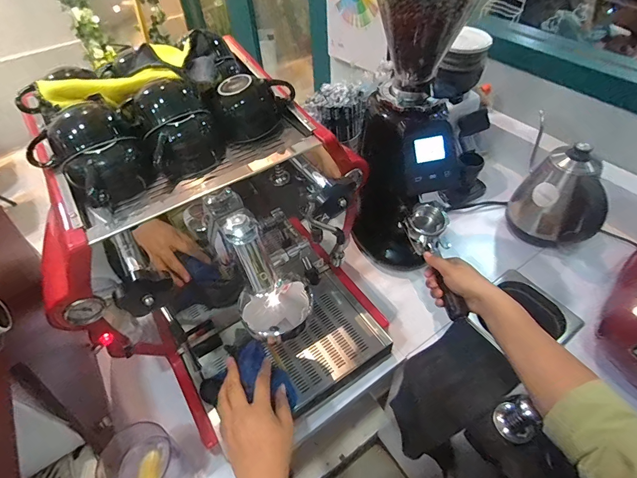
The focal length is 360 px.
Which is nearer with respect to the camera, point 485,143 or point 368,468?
point 485,143

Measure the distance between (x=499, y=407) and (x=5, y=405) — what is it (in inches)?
25.80

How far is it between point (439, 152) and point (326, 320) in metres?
0.33

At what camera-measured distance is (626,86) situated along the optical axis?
700 millimetres

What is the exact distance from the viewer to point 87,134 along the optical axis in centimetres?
42.0

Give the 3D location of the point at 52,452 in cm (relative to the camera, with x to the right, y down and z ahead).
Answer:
(-36.5, 29.3, 49.2)

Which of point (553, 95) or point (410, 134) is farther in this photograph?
point (553, 95)

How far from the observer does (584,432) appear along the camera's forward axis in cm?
40.9

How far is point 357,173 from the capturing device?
0.55 m

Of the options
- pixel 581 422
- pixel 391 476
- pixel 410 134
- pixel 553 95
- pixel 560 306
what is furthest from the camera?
pixel 391 476

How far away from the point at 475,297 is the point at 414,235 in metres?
0.16

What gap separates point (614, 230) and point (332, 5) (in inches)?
43.25

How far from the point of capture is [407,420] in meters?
0.92

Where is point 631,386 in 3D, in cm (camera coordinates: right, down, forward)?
(50.3, 23.7, 57.6)

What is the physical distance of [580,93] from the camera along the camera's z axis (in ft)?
2.54

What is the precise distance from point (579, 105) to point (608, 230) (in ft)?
0.93

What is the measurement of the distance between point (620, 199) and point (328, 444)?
44.37 inches

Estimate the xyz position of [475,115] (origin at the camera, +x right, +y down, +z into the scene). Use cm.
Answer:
(34.1, -26.9, 77.8)

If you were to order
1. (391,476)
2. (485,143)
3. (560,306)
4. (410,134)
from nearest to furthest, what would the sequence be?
1. (410,134)
2. (560,306)
3. (485,143)
4. (391,476)

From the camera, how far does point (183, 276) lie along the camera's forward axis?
1.999ft

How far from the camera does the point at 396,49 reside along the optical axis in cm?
53.4

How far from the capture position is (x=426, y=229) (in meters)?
0.66
